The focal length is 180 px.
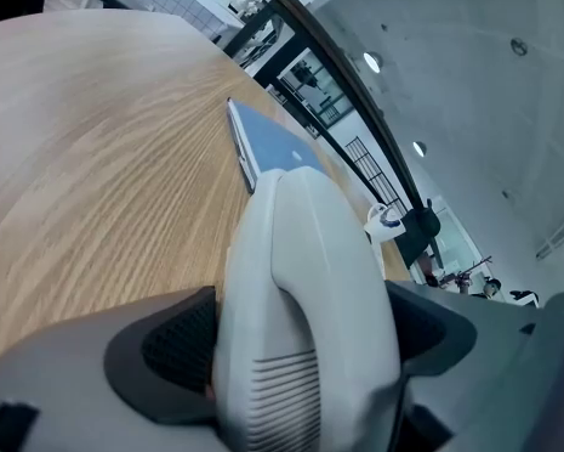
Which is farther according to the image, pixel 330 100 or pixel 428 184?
pixel 330 100

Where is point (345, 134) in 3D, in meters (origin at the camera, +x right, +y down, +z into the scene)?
(2.291, -3.305, 5.897)

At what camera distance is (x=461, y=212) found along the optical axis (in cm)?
400.1

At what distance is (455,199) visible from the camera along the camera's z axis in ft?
13.20

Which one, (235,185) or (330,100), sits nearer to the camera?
(235,185)

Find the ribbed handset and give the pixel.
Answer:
(305,317)

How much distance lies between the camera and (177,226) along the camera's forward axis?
0.11m

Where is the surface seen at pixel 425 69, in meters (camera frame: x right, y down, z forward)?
(2.841, -3.011, 2.215)

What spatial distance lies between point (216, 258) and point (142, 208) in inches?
2.22

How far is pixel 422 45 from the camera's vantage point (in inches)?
70.66

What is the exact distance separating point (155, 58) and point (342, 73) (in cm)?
59.2

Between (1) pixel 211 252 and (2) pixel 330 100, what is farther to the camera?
(2) pixel 330 100

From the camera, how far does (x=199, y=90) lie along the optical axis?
0.19 m

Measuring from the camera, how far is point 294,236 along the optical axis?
0.07 meters

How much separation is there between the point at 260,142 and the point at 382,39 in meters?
5.08

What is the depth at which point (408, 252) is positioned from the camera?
113.6cm

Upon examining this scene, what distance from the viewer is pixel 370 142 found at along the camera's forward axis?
5.56m

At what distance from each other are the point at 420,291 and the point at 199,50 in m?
0.46
